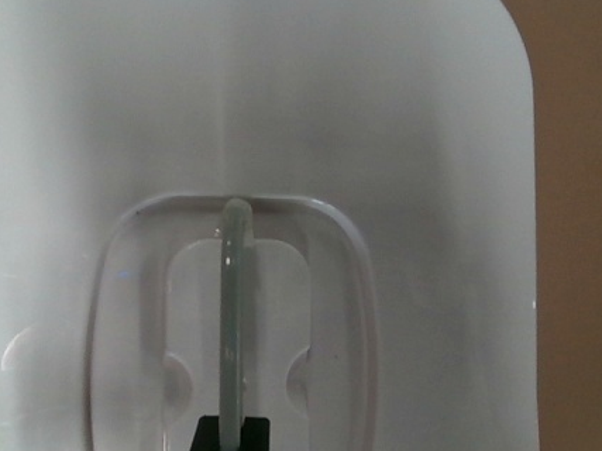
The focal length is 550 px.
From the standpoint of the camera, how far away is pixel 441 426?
0.214 metres

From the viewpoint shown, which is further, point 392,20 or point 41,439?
point 392,20

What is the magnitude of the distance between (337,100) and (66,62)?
4.00 inches

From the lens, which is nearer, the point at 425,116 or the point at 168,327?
the point at 168,327

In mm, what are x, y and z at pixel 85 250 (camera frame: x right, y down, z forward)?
(-77, 9, 191)

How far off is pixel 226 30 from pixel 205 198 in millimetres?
64

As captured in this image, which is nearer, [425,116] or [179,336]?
[179,336]

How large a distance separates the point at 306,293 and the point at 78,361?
87 millimetres

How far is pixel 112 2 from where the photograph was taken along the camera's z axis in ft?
0.646

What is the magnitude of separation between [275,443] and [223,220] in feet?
0.280

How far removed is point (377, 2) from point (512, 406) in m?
0.167

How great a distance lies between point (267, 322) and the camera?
0.674 ft

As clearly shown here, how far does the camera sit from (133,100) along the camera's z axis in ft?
0.653

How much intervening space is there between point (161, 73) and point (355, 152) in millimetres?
80

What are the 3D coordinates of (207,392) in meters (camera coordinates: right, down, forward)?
(-0.034, 0.061, 0.194)

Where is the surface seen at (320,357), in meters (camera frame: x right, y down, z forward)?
(0.007, 0.051, 0.210)

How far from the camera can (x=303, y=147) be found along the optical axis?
0.703ft

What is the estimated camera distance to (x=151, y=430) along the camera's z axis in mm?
188

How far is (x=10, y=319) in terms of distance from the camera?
18.0cm

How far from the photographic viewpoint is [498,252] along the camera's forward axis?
0.729 ft

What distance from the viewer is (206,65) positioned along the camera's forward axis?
0.675 ft
